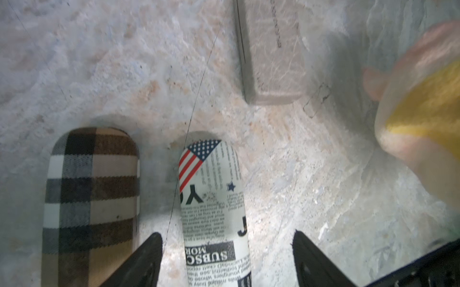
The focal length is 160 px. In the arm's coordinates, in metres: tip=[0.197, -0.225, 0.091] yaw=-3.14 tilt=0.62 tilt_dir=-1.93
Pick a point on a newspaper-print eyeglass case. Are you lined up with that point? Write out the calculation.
Newspaper-print eyeglass case: pixel (211, 198)
Where the gripper would land if lowered vertically: (212, 212)
Gap right in the picture ≈ -0.001 m
Gap up in the picture ≈ 0.011 m
Picture right, in the arm's axes = (cos(yaw), sin(yaw)) = (cos(-3.14), sin(-3.14)) = (-1.000, -0.002)
Picture up, in the arm's axes = (-sin(yaw), cos(yaw)) = (0.002, -1.000)
Move = gap right × picture right + gap up × picture up = -0.001 × (-1.000, -0.002) + 0.011 × (0.002, -1.000) = (0.001, -0.011) m
Goal = tip + move = (0.197, -0.225) + (0.001, -0.011) = (0.198, -0.236) m
Length of the move = √(0.001² + (-0.011)²) = 0.011 m
Lined up (within 0.02 m)? 0.011 < 0.02, so yes
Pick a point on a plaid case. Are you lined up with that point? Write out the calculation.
Plaid case: pixel (92, 198)
Where the gripper would land if lowered vertically: (212, 212)
Gap right in the picture ≈ -0.093 m
Gap up in the picture ≈ 0.016 m
Picture right, in the arm's axes = (cos(yaw), sin(yaw)) = (cos(-3.14), sin(-3.14)) = (-1.000, -0.002)
Picture up, in the arm's axes = (-sin(yaw), cos(yaw)) = (0.002, -1.000)
Move = gap right × picture right + gap up × picture up = -0.093 × (-1.000, -0.002) + 0.016 × (0.002, -1.000) = (0.093, -0.016) m
Goal = tip + move = (0.197, -0.225) + (0.093, -0.016) = (0.290, -0.241) m
Length of the move = √(0.093² + (-0.016)²) = 0.094 m
Lined up (within 0.02 m)? 0.094 ≥ 0.02, so no
